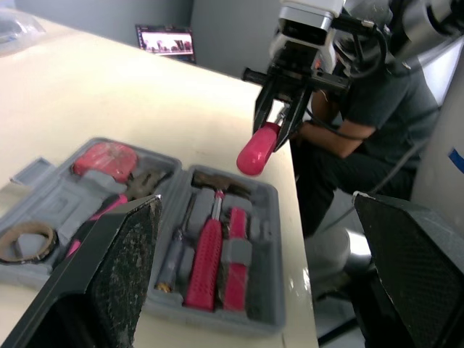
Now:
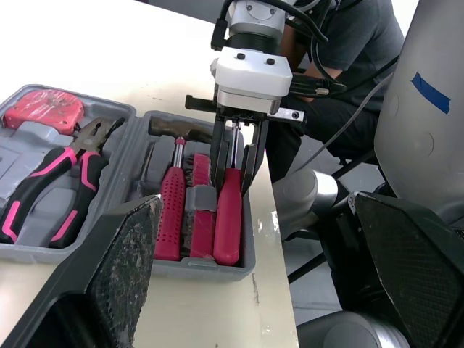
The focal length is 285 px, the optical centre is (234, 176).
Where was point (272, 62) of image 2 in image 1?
moved
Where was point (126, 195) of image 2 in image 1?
[169, 242]
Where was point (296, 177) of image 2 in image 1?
[328, 234]
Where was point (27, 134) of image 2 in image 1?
[90, 181]
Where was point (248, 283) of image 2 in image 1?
[277, 343]
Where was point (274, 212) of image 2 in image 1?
[305, 269]
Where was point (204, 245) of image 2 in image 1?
[237, 298]
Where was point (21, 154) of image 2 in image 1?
[83, 198]
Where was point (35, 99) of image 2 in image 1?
[100, 151]
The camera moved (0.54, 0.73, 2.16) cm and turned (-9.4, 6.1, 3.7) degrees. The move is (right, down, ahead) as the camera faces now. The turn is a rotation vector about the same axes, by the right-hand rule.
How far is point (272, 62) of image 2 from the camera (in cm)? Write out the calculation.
Match in image 1: it moved, so can't triangulate
Depth by eye ~ 18.6 cm
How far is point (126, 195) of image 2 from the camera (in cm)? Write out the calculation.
Match in image 1: (169, 242)
Lens distortion: small
Without the rotation = (169, 242) rotated by (9.4, -6.1, -3.7) degrees = (141, 200)
Disparity in x = 141 - 126 = 15 px
Pixels from centre = 141 - 234 = -93 px
Depth = (focal length * move right - pixels from centre * move ahead) / disparity = (285 * 0.54 - (-93) * 2.16) / 15 = (153.9 - (-200.88)) / 15 = 354.78 / 15 = 23.7 cm
